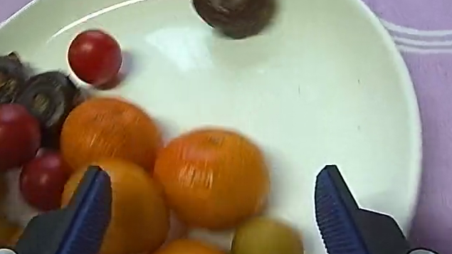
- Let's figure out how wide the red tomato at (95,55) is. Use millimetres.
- Just about 30 millimetres.
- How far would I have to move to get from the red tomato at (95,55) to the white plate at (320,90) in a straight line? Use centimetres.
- Roughly 11.5 centimetres in a straight line.
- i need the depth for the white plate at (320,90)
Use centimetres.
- Roughly 19.7 centimetres from the viewpoint.
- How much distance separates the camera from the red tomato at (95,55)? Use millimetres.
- Somewhere near 224 millimetres.
